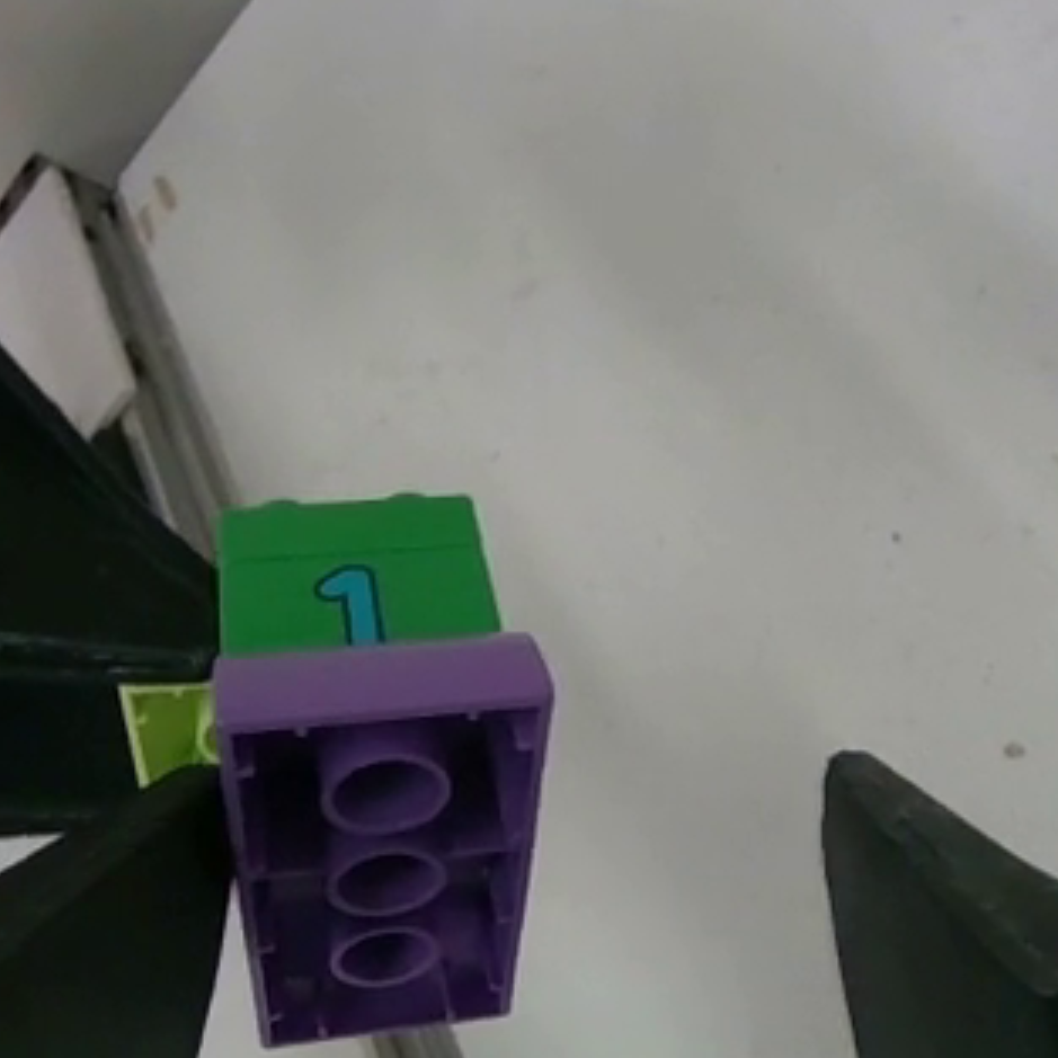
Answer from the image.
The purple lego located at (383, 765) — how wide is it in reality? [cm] ~3.0 cm.
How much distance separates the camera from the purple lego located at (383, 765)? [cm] ~13.7 cm.
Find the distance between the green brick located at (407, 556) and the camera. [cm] ~15.2 cm.
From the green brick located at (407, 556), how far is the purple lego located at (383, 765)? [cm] ~2.7 cm.
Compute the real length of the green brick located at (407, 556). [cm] ~3.0 cm.
